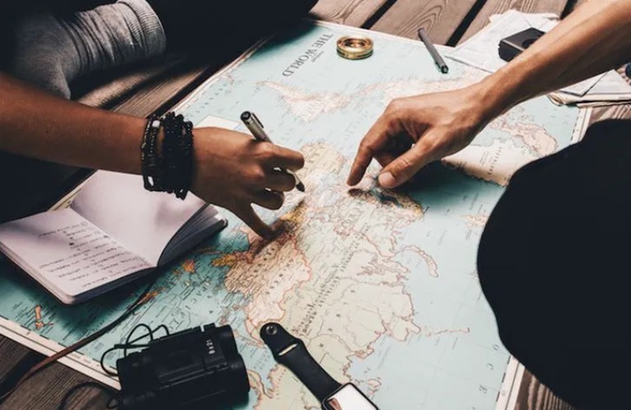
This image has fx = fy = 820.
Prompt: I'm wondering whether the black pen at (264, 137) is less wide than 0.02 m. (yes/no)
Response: yes

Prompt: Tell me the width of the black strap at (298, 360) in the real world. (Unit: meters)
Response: 0.022

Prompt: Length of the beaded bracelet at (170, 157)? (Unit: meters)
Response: 0.075

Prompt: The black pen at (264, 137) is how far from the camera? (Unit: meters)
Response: 0.790

